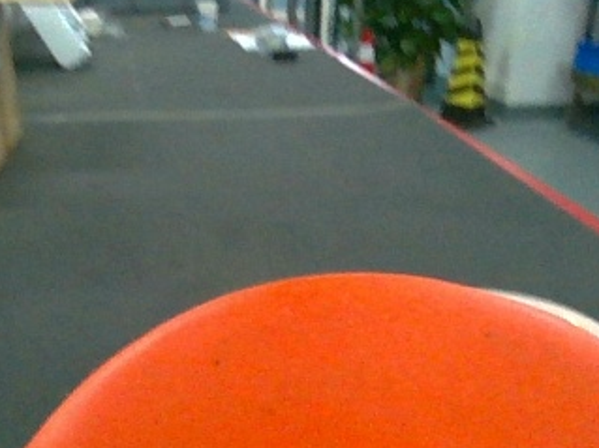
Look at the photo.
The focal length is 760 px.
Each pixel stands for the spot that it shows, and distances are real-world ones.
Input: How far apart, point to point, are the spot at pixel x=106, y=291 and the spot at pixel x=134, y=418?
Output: 723 millimetres.
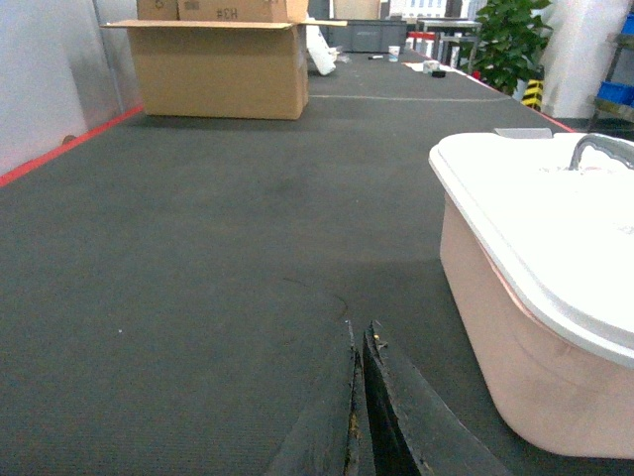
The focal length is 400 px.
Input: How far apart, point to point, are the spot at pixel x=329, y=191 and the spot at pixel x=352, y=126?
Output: 449 millimetres.
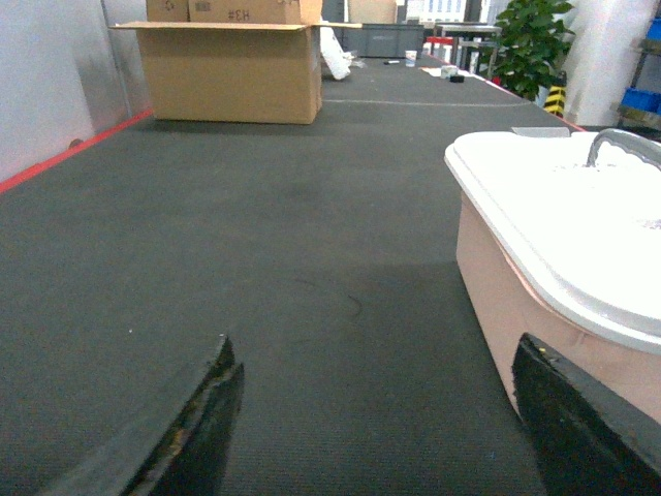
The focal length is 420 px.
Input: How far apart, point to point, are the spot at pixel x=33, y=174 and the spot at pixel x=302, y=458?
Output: 838 millimetres.
